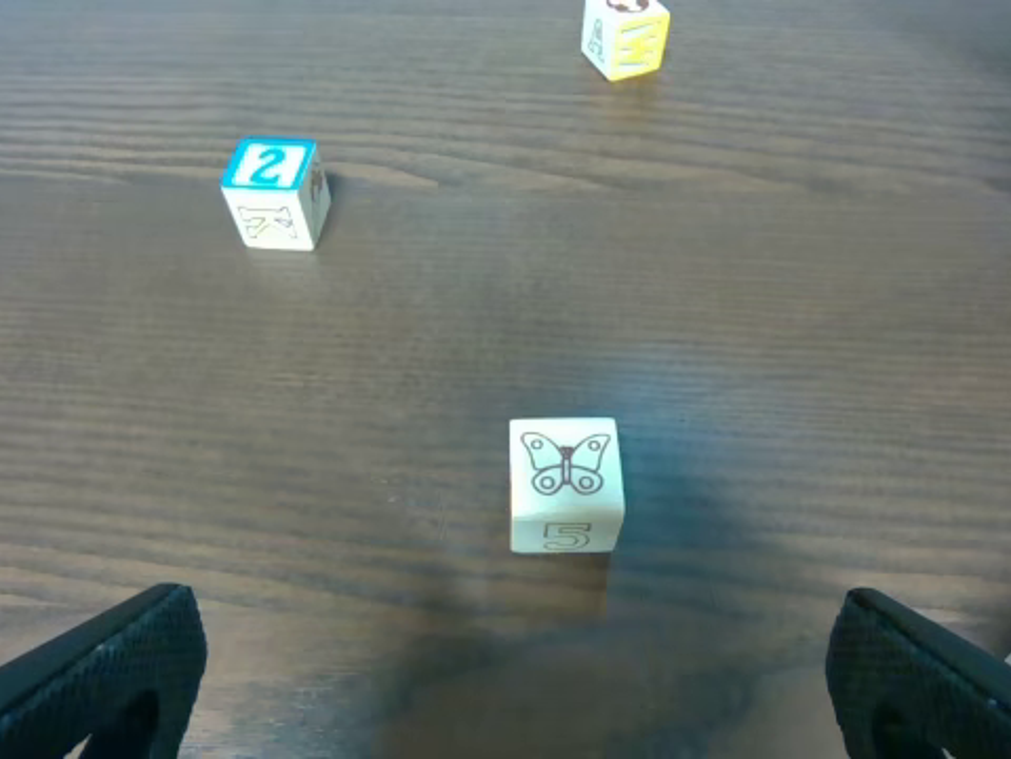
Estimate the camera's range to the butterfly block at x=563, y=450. 18.6 centimetres
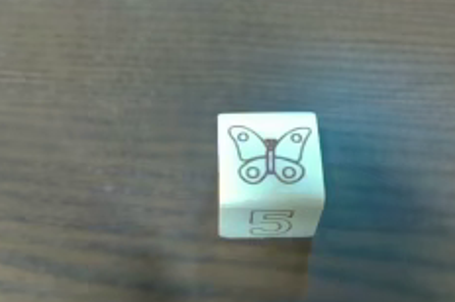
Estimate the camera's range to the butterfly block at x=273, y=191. 17.8 centimetres
